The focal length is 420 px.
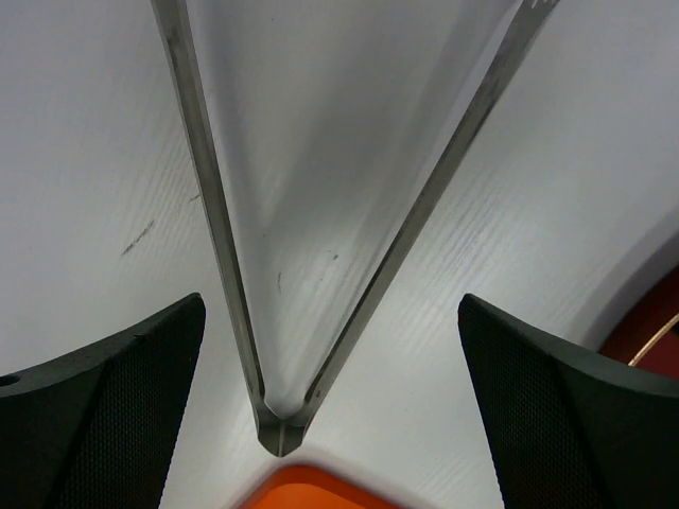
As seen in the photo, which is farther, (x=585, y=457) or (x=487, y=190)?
(x=487, y=190)

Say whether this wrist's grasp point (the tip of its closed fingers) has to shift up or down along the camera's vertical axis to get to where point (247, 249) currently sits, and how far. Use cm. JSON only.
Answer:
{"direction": "up", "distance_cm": 2.1}

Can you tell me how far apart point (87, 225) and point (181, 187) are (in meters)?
0.048

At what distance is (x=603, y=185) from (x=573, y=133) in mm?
27

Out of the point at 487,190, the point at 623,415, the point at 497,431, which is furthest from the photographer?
the point at 487,190

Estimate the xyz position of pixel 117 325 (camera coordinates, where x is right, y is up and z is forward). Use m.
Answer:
(-0.110, -0.034, 0.203)

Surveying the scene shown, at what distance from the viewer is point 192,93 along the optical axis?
15.8 centimetres

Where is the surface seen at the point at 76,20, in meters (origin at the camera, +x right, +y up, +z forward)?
(-0.095, 0.085, 0.148)

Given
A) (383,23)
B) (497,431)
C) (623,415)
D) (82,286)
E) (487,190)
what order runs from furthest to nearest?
(82,286) → (487,190) → (383,23) → (497,431) → (623,415)

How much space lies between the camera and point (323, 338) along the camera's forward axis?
20.5cm

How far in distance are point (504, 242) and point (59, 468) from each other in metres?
0.170

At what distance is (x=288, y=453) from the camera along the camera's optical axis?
23.8cm

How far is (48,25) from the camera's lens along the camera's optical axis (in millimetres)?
149

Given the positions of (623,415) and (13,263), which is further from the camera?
(13,263)

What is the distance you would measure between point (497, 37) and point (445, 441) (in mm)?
203

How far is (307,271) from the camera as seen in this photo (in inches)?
7.47

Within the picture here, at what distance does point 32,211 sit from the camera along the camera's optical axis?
0.179 metres

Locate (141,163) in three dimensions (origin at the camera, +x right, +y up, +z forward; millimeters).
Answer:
(-81, 38, 169)

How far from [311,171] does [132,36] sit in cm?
8.1

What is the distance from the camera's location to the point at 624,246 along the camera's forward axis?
18.3cm

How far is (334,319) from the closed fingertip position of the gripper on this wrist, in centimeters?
5.3

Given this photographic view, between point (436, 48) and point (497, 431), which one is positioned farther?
point (436, 48)

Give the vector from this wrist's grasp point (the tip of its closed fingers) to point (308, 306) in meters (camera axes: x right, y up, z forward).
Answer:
(-0.012, -0.006, 0.048)

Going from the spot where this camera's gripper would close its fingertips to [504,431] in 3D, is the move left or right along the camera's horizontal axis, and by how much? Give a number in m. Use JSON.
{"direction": "right", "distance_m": 0.048}

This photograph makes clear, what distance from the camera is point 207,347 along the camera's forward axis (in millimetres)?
208

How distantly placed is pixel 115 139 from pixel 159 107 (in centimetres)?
2.4

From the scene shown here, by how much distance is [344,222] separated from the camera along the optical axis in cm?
17.9
